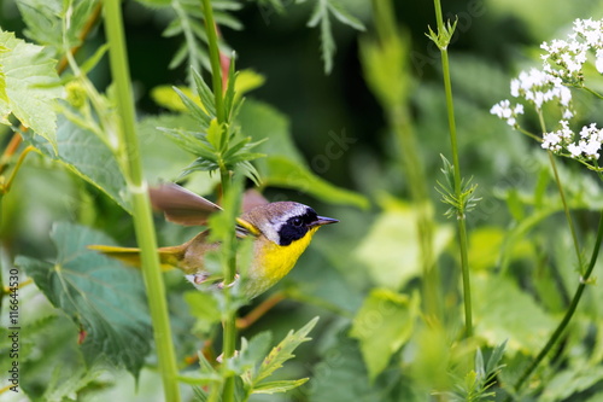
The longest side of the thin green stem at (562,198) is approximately 7.5 cm.
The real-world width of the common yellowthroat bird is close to 4.3 cm.
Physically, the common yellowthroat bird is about 12.1 cm in length.
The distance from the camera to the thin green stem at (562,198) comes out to 56.4 cm.
